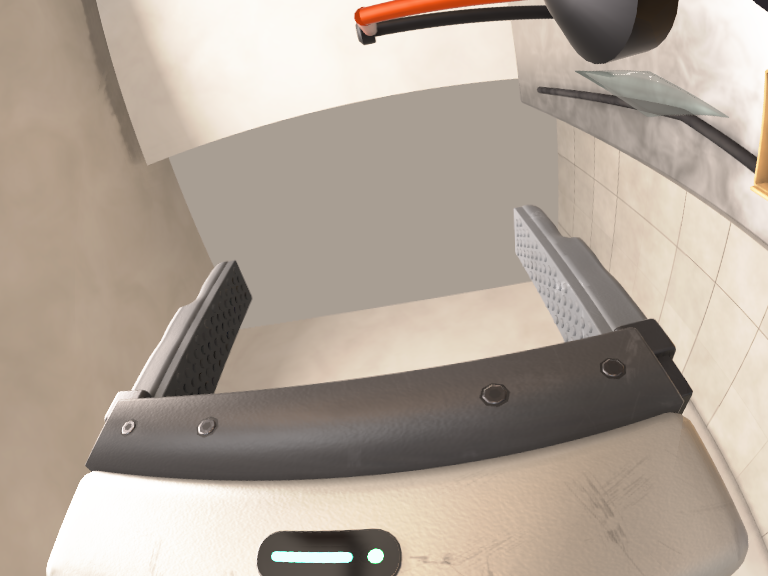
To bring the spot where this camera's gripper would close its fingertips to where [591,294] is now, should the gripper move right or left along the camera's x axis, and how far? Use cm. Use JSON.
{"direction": "right", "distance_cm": 5.7}

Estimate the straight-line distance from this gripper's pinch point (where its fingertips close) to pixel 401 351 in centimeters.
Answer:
206.2

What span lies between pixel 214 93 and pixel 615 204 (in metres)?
2.253

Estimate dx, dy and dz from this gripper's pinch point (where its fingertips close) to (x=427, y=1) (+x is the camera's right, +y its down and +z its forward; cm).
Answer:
(4.0, -22.8, 11.7)

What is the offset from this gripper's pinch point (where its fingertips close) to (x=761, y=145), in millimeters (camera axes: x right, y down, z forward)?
(304, -100, 43)

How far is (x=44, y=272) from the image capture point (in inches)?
46.03

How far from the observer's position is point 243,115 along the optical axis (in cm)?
171.2

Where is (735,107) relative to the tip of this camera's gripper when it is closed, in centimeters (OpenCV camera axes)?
(35.9, -16.9, 10.3)

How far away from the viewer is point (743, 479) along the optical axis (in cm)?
98.4

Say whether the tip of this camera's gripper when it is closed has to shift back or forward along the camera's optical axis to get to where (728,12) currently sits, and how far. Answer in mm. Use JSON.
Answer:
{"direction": "forward", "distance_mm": 56}

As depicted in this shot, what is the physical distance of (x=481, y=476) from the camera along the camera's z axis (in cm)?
4.7

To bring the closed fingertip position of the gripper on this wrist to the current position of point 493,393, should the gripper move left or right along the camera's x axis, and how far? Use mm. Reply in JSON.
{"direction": "right", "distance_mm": 21}

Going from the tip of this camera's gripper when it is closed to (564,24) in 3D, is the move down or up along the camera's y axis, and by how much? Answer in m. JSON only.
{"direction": "up", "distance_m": 0.157}

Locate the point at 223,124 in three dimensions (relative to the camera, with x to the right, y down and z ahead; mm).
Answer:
(-797, -812, 1731)

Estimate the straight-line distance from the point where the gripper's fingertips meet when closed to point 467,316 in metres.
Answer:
2.221

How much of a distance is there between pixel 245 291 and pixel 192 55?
196.8 centimetres

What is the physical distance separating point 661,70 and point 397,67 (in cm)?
147.8

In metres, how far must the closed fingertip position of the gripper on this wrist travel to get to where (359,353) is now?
2.120

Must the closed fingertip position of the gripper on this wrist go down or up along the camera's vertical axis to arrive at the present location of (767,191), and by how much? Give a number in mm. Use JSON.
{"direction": "up", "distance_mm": 64}

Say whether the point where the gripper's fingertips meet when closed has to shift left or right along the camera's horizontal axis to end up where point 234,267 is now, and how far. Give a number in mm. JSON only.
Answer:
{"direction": "left", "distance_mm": 56}
